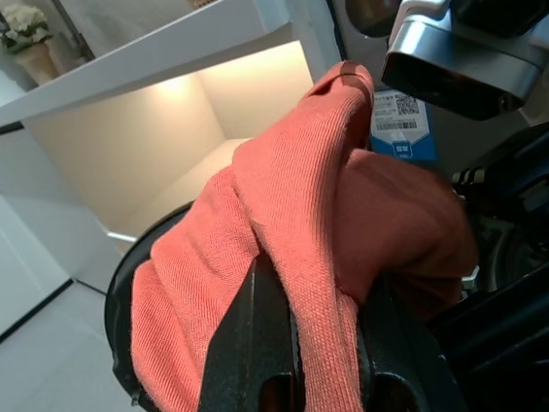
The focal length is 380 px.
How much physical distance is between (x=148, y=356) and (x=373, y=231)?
0.246ft

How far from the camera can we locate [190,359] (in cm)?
10.9

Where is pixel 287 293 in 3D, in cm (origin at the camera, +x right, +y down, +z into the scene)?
(0.3, 2.1, 9.1)

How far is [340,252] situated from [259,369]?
36mm

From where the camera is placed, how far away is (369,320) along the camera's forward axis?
85 millimetres

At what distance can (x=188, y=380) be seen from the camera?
106mm

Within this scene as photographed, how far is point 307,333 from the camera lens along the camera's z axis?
0.082 m

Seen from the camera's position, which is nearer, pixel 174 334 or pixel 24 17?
pixel 174 334

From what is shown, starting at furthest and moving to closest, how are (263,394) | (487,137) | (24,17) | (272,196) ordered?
(24,17), (487,137), (272,196), (263,394)

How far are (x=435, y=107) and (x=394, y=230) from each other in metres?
0.277

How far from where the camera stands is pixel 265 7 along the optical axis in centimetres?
31.2

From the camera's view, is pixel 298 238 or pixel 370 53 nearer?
pixel 298 238

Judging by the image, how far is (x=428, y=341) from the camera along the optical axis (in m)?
0.078

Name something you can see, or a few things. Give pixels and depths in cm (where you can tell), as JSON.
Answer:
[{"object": "cloth", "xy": [325, 236], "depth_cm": 9.2}, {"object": "lit white shelf", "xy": [150, 43]}]

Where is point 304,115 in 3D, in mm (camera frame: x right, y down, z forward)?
(9, -27, 113)

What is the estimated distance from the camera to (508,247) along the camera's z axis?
391 mm

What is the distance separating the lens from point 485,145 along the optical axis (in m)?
0.332
